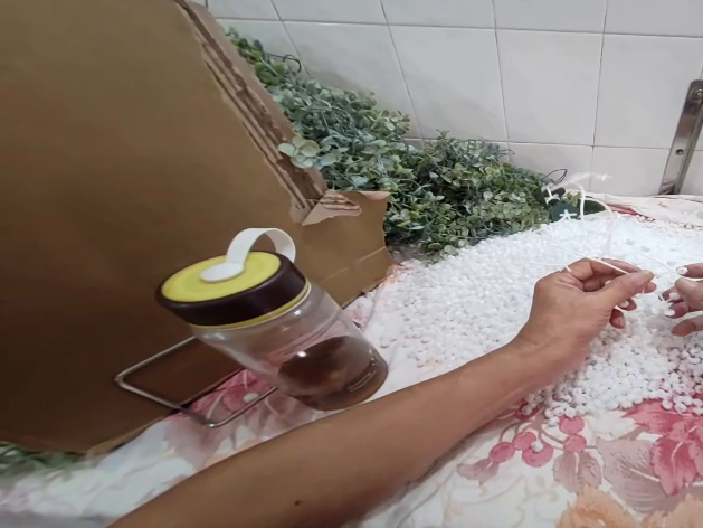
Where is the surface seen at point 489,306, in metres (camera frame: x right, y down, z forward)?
(0.129, 0.062, 0.393)

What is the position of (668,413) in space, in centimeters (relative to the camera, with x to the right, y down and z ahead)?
(23.6, 17.5, 22.8)

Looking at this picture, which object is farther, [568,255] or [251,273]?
[568,255]

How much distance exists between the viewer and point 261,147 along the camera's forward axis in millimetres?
375

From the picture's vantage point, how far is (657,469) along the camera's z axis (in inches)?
8.10

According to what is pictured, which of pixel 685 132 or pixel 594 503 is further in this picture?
pixel 685 132

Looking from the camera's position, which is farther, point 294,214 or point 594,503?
point 294,214

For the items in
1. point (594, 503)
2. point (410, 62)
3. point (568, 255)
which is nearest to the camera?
point (594, 503)

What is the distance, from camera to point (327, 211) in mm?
413

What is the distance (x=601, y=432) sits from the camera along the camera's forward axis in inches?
9.68

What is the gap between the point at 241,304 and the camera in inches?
11.28

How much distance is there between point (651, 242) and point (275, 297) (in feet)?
1.315

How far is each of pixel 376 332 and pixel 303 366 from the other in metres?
0.081

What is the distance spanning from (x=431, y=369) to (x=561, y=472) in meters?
0.170

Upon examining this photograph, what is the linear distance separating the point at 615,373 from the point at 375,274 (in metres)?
0.327

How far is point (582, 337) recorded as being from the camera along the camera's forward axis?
0.233m

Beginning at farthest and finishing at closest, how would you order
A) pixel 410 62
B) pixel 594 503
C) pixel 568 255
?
pixel 410 62
pixel 568 255
pixel 594 503

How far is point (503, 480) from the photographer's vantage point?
0.260 m

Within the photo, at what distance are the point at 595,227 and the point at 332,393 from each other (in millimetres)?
374

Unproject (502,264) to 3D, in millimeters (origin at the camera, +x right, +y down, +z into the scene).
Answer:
(156, 1, 424)

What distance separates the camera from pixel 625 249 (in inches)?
13.83

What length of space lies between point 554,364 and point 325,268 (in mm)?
286

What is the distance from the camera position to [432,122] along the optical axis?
62.5 centimetres
